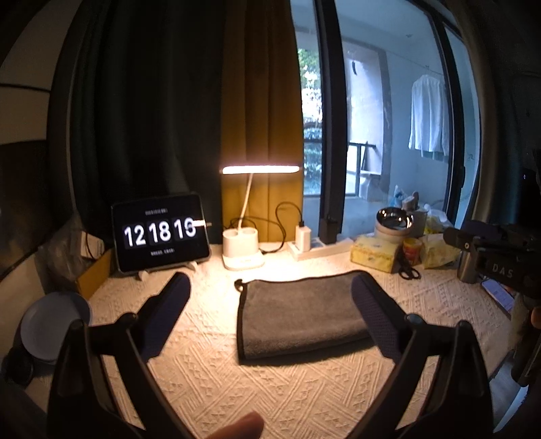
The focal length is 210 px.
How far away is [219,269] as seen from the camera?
491 mm

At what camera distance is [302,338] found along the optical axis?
26.2cm

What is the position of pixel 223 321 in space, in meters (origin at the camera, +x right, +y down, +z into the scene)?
(-0.079, 0.182, 0.327)

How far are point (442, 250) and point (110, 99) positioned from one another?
98.2 cm

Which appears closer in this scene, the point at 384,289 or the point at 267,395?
the point at 267,395

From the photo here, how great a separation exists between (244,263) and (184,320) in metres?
0.22

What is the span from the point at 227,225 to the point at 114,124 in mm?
449

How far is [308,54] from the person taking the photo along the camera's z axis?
58.2cm

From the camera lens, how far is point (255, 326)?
304 millimetres

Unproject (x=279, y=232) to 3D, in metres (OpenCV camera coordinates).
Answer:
(0.032, 0.042, 0.607)

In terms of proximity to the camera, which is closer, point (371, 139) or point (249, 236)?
point (249, 236)

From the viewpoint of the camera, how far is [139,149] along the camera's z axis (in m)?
0.45

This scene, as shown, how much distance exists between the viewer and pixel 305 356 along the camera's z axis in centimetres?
25.5

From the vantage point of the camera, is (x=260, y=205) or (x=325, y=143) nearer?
(x=260, y=205)

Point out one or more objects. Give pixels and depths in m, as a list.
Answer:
- towel (301,314): 0.336 m
- lamp (242,251): 0.528 m
- tablecloth (271,388): 0.203 m
- clock tablet (160,232): 0.469 m

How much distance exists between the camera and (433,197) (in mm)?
1792

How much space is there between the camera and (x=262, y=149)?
1.650 ft

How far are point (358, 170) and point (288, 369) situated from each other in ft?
8.06
